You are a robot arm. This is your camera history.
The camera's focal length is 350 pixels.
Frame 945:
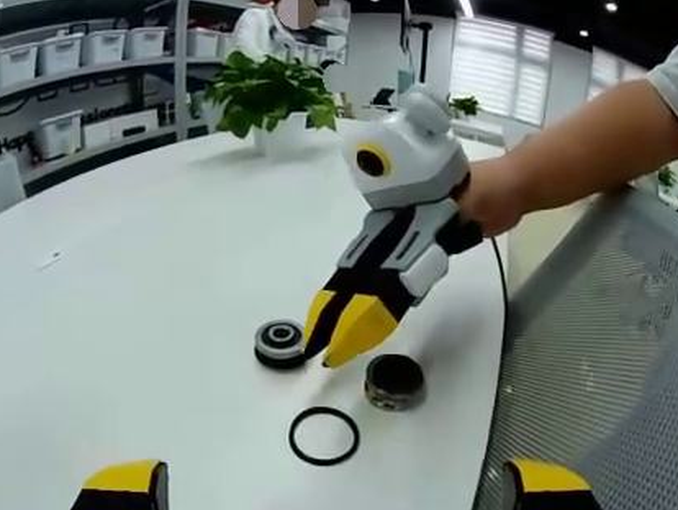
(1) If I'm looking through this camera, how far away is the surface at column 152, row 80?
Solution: 2.37 meters
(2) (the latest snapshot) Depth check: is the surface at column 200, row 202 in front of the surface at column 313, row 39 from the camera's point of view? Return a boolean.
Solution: True
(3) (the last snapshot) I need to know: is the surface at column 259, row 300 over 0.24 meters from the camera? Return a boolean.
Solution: True
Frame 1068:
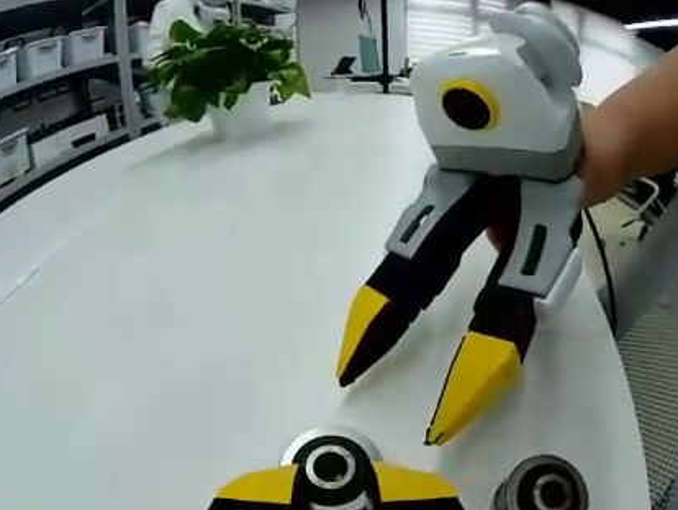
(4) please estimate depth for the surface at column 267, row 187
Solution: 0.43 meters
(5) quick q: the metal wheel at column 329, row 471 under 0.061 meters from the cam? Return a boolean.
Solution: False
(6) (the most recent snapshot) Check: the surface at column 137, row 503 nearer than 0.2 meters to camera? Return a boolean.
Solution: True
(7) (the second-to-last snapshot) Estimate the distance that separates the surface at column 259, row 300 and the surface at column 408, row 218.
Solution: 0.16 meters
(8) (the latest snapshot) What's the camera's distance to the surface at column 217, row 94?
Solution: 0.65 meters
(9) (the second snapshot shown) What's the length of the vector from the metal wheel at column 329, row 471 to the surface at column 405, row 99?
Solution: 1.63 meters
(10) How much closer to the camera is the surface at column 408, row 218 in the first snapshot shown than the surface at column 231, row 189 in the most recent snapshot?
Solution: 0.19 meters
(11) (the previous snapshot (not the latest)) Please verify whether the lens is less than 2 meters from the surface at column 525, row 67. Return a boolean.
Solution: False
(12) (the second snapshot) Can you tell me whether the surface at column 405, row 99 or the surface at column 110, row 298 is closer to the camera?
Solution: The surface at column 110, row 298
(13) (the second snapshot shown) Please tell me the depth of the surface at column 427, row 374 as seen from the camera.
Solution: 0.17 meters
